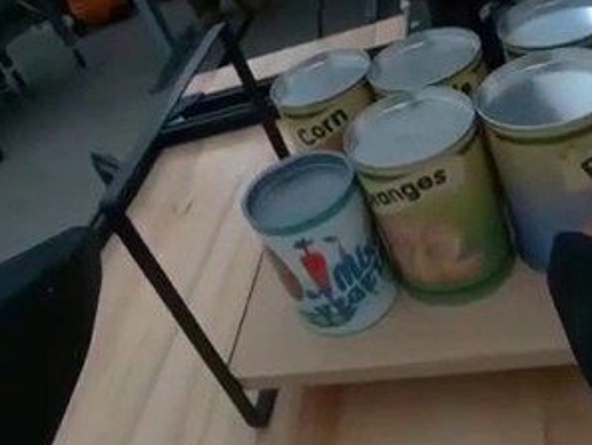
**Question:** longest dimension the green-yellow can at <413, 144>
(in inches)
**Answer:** 4.6 in

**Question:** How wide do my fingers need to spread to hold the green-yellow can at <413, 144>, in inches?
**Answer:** 2.4 in

